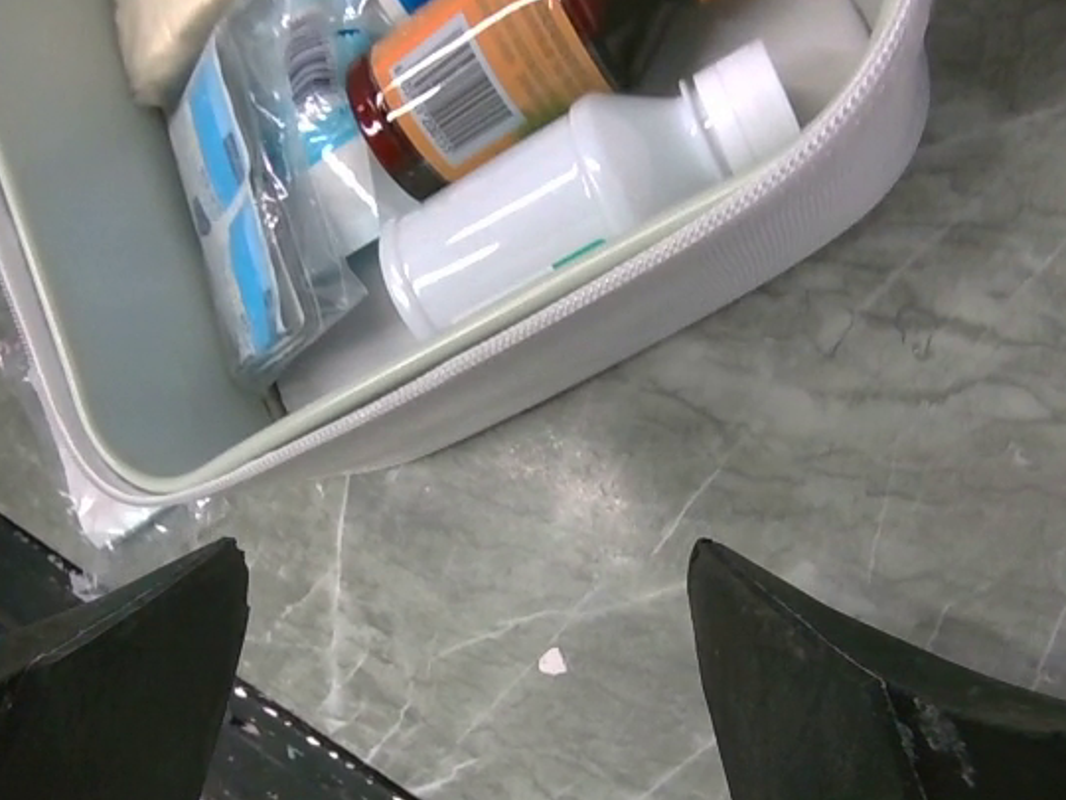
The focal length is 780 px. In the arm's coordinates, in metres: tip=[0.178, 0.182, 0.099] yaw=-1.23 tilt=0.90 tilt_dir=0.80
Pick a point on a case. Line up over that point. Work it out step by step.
Case: at (70, 168)
Going straight down, the gripper lands at: (631, 497)
Error right in the picture: about -0.154 m
Error up in the picture: about 0.098 m
Picture right, in the arm's axes = (cos(yaw), sin(yaw)) = (cos(-1.23), sin(-1.23)) = (0.334, -0.942)
Picture up, in the arm's axes = (-sin(yaw), cos(yaw)) = (0.942, 0.334)
Move = error right * picture right + error up * picture up = -0.154 * (0.334, -0.942) + 0.098 * (0.942, 0.334) = (0.041, 0.178) m
New position = tip + move = (0.178, 0.182) + (0.041, 0.178) = (0.219, 0.360) m
Distance to move = sqrt(0.041^2 + 0.178^2) = 0.183 m
Lined up already (within 0.02 m)? 0.183 >= 0.02, so no
